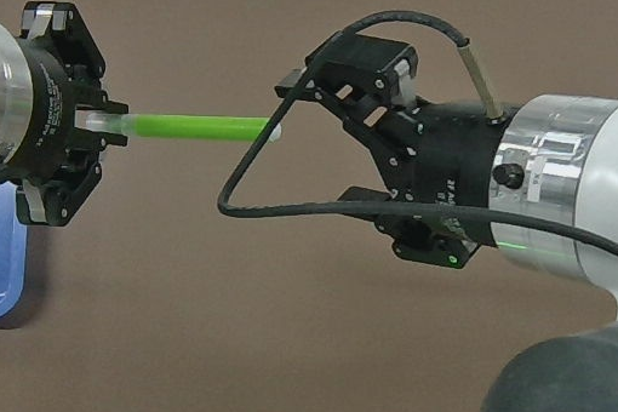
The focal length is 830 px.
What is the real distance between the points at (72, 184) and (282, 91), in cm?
14.1
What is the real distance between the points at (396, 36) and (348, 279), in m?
0.27
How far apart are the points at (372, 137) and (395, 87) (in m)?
0.04
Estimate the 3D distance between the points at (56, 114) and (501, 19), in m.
0.59
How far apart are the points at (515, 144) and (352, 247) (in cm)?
50.9
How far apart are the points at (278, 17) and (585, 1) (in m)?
0.34
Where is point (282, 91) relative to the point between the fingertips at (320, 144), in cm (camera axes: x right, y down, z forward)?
-1.9, -3.0, -3.6
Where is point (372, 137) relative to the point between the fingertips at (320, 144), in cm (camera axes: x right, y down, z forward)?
3.6, 0.1, -7.5
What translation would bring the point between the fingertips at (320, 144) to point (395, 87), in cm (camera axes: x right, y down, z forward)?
4.9, -2.3, -9.9
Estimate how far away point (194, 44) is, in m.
0.90
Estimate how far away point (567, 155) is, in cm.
36.7
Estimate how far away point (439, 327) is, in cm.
85.9
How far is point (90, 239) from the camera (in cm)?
86.9
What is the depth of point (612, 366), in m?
0.28
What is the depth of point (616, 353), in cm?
28.6
